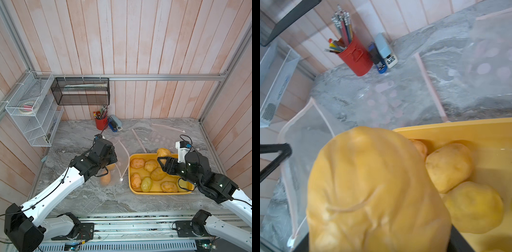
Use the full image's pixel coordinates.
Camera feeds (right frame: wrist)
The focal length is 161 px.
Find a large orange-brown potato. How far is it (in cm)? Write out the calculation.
Location: (374, 200)
Edge pixels: (307, 201), (442, 201)
Apparent size = 442 - 307 = 135 px
True size ≈ 5.9 cm
Depth = focal length * true size / apparent size = 161 * 5.9 / 135 = 7.0 cm
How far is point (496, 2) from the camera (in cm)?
42.6
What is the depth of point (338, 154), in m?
0.074
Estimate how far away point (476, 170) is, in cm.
30.4
